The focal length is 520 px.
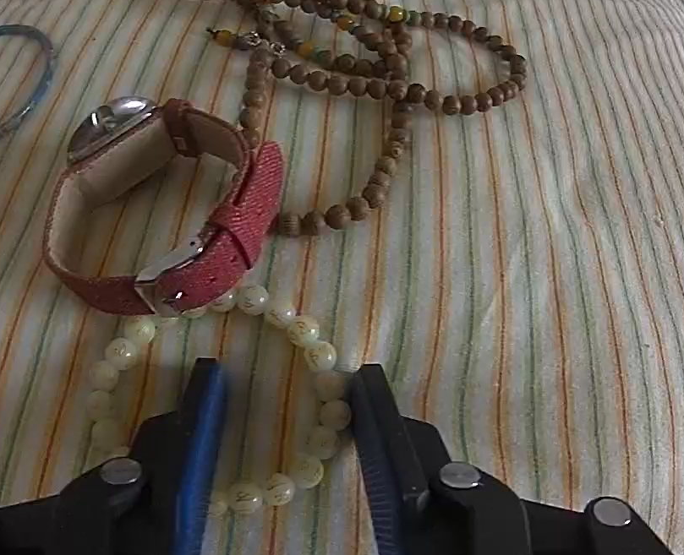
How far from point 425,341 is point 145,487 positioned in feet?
0.255

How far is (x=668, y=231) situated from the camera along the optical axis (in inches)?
6.47

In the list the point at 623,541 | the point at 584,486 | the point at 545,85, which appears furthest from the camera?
the point at 545,85

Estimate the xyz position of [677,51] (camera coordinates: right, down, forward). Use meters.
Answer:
(0.187, -0.116, 0.220)

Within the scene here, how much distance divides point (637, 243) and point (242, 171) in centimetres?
13.3

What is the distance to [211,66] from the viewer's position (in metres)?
0.165

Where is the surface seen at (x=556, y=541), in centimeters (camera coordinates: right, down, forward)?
(3.3, 4.0, 6.6)

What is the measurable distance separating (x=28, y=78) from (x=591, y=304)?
204mm

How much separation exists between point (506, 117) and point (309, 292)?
0.327ft

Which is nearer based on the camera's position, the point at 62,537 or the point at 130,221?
the point at 62,537

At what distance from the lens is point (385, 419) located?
9.4 centimetres

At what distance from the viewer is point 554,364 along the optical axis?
0.133 m

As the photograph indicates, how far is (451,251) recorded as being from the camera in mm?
145

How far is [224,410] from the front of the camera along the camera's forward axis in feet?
0.378

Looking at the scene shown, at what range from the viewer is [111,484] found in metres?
0.077

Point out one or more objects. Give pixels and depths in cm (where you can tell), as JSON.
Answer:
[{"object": "brown wooden beads", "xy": [360, 51], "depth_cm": 17.9}, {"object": "red-strapped watch", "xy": [175, 203], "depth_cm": 14.0}, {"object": "pale bead bracelet", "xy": [309, 329]}]

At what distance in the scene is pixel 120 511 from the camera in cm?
7.3

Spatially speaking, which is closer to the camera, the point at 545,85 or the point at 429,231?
the point at 429,231
